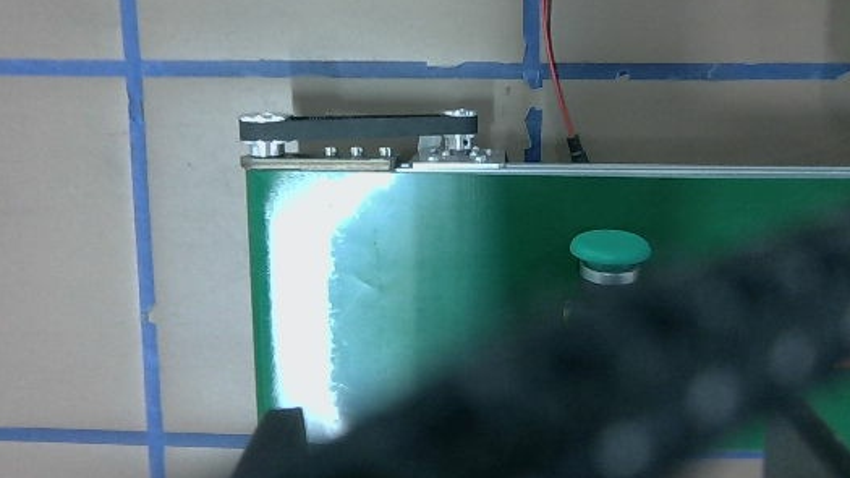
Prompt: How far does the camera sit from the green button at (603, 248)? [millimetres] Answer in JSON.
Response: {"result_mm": 371}

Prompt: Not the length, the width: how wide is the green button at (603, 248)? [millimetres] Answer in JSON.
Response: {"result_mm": 20}

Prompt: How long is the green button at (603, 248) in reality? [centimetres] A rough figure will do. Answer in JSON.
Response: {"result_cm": 4}

